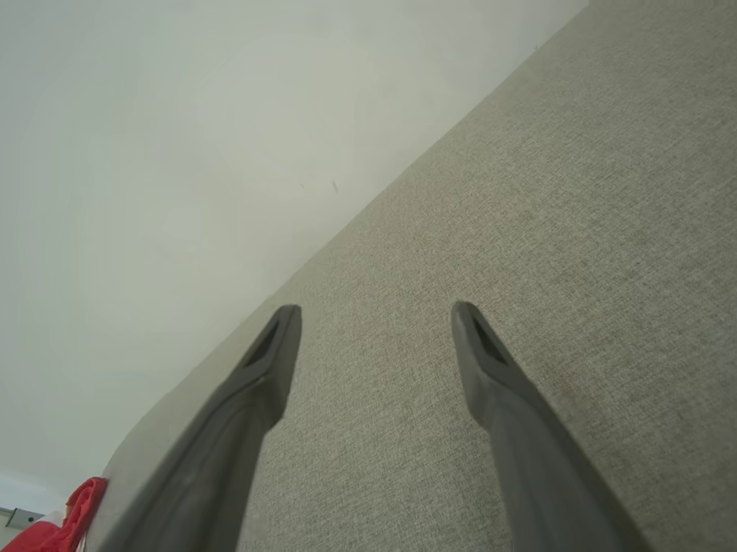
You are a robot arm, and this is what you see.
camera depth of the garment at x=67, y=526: 44.3 cm.
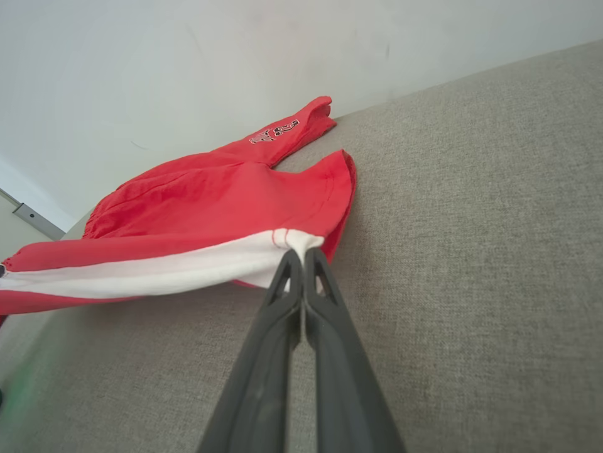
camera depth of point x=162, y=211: 27.2 cm.
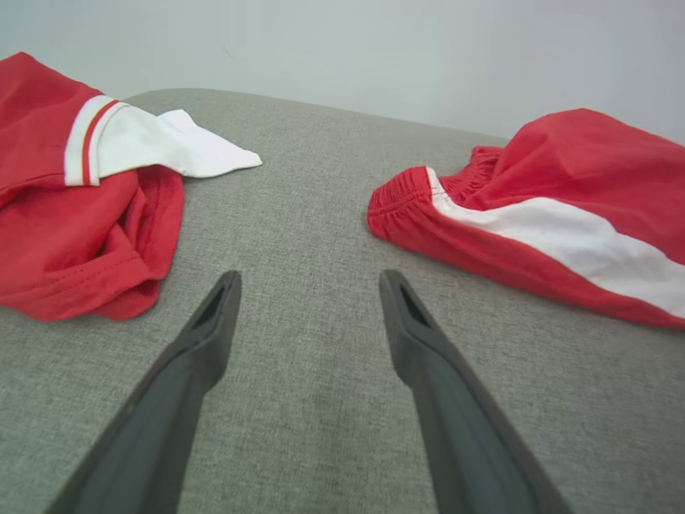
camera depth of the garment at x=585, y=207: 19.9 cm.
